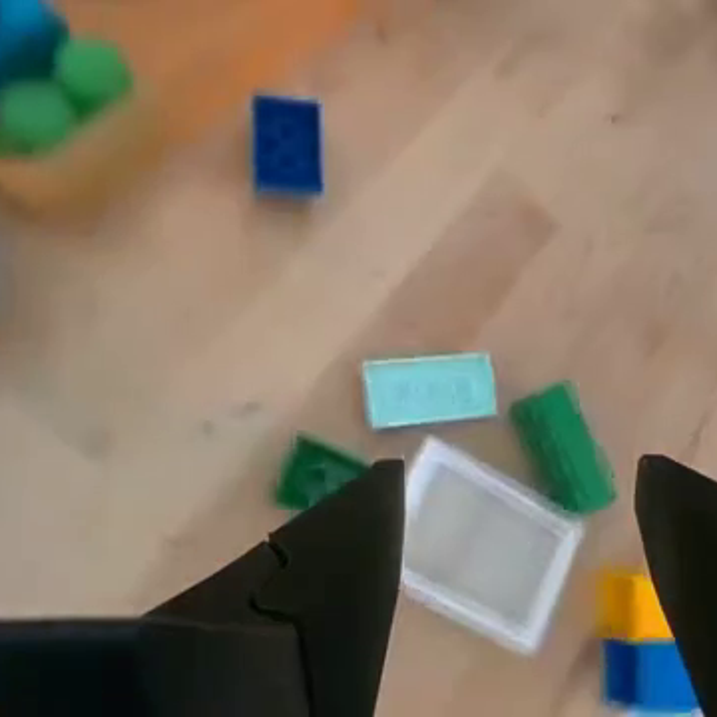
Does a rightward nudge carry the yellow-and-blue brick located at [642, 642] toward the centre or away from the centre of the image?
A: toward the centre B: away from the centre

B

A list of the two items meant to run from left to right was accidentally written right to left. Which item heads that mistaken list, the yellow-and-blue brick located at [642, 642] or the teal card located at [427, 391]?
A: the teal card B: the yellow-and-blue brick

B

